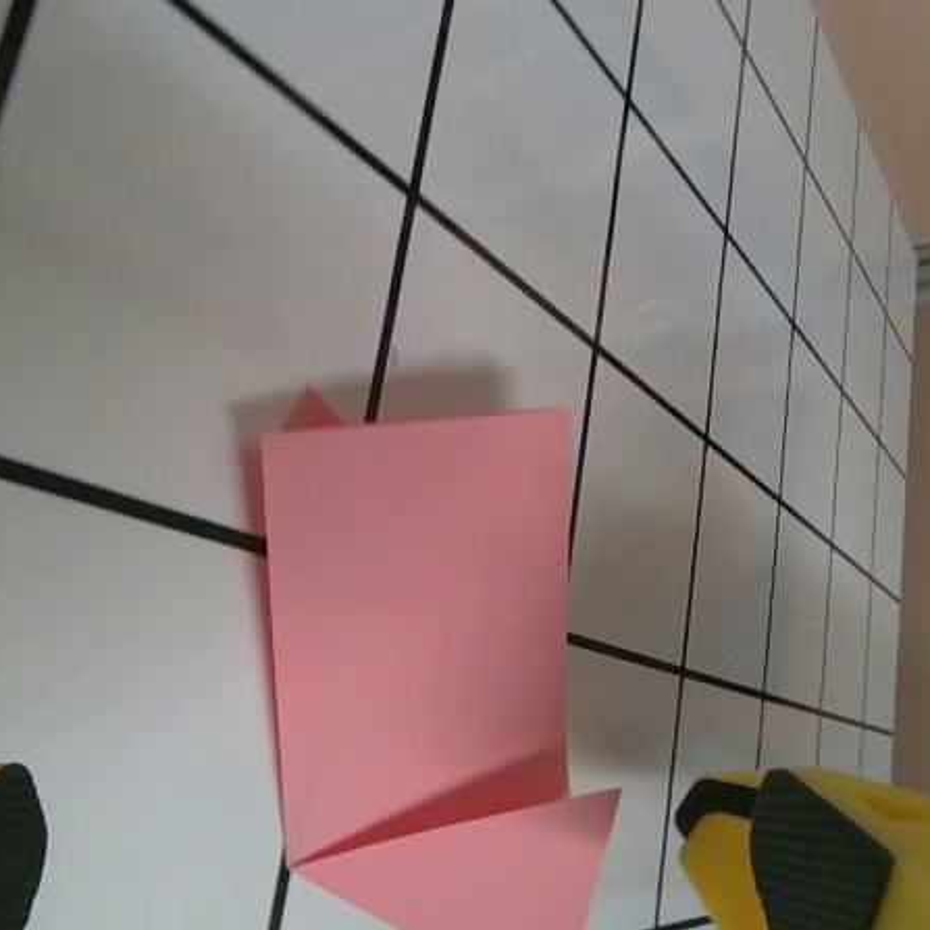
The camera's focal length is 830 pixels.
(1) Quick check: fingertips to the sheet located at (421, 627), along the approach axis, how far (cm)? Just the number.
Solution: 10.0
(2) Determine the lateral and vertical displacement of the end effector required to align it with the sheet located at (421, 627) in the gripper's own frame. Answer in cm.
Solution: right by 0.7, down by 4.5
